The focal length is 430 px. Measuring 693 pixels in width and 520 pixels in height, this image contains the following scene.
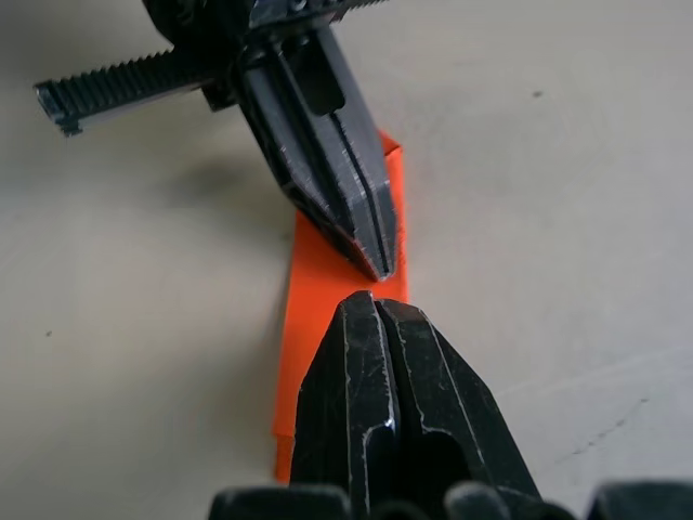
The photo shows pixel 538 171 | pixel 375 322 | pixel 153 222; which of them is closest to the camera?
pixel 375 322

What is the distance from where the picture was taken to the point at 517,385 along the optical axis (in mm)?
130

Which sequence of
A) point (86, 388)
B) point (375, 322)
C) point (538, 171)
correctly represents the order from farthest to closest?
point (538, 171) > point (86, 388) > point (375, 322)

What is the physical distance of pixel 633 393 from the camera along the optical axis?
13.1cm

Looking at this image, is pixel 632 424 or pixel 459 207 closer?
pixel 632 424

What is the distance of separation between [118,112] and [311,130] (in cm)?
5.4

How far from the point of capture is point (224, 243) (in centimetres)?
14.4

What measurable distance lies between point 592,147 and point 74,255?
0.20m

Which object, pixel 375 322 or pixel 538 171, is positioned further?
pixel 538 171

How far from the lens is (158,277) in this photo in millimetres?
138

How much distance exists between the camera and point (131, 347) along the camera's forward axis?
127 millimetres

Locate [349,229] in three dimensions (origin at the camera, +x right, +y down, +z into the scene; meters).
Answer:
(0.001, -0.009, 0.129)

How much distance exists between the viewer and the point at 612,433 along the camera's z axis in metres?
0.12

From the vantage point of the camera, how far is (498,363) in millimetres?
132

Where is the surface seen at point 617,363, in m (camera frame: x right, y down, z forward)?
(0.087, 0.034, 0.135)

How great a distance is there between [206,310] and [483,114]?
13.9 cm

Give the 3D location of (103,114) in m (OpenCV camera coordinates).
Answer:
(-0.066, -0.039, 0.114)

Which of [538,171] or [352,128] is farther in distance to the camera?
[538,171]

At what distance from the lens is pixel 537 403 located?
0.419 ft

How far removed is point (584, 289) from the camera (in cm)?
14.7

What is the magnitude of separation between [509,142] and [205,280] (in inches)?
5.23

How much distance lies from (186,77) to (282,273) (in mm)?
65

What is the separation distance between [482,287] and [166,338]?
104 millimetres
